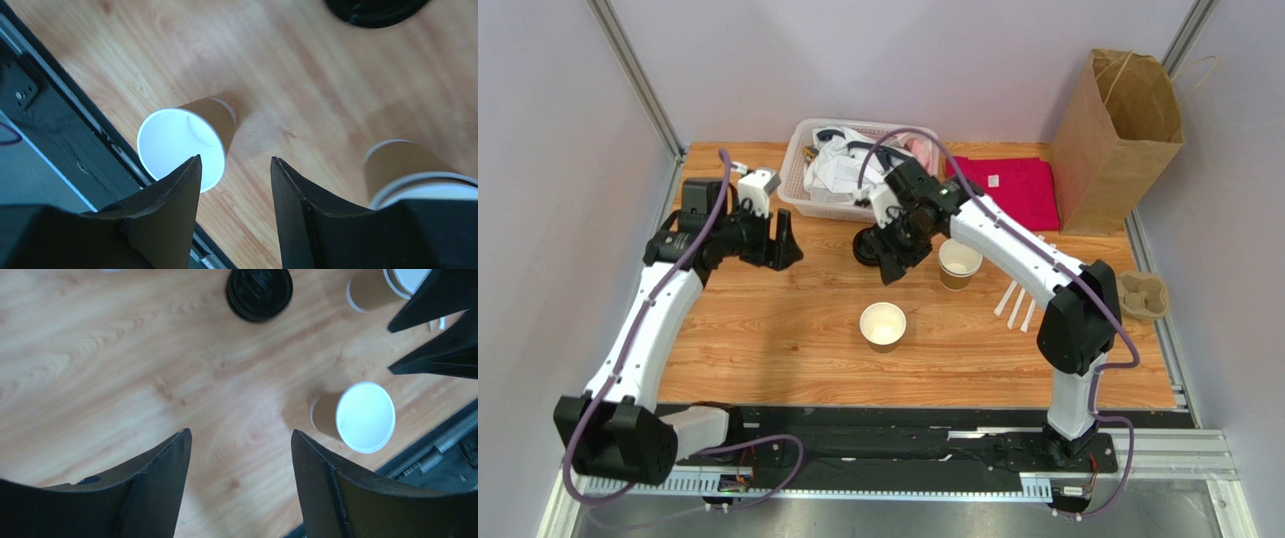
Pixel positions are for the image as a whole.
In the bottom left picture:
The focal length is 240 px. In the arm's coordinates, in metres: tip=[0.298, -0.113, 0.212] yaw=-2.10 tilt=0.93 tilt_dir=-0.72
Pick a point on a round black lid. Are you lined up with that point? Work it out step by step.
Round black lid: pixel (259, 291)
Where the gripper would land, going straight down: (208, 422)
Gap right in the image ~ 0.064 m
Gap up in the image ~ 0.183 m
Image right, in the arm's axes = (cos(yaw), sin(yaw)) = (cos(-2.10), sin(-2.10)) = (-0.505, -0.863)
Image up, in the arm's axes = (-sin(yaw), cos(yaw)) = (0.863, -0.505)
Move = gap right * image right + gap up * image up = 0.064 * (-0.505, -0.863) + 0.183 * (0.863, -0.505) = (0.126, -0.148) m
Target = tip + move = (0.298, -0.113) + (0.126, -0.148) = (0.424, -0.261) m
Length of the move = sqrt(0.126**2 + (-0.148)**2) = 0.194 m
Lined up (within 0.02 m)? 0.194 >= 0.02, so no
